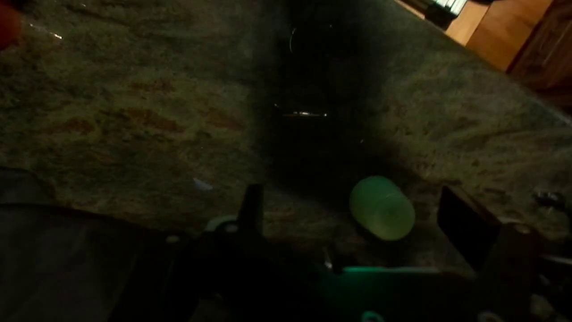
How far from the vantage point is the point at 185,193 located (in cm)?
48.0

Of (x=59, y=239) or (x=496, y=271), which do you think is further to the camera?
(x=59, y=239)

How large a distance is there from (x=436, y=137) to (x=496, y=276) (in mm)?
419

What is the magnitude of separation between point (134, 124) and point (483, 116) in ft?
1.63

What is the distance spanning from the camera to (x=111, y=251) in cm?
44.5

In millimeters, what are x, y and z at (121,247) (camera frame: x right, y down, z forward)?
(-226, 115, 445)

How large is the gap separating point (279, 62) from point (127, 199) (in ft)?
0.97

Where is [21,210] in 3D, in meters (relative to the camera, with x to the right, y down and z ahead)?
(-0.367, 0.066, 0.451)

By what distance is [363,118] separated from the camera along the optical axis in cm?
46.6

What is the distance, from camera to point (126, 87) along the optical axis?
0.46m

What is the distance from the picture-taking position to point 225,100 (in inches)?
18.30

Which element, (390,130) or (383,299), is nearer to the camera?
(383,299)

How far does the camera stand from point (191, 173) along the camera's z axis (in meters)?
0.48

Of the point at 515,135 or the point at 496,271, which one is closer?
the point at 496,271

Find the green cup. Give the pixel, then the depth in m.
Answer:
(384,209), 0.397 m

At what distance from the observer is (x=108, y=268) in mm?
439

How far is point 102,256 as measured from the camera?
1.456 ft

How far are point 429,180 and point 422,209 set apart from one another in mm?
44
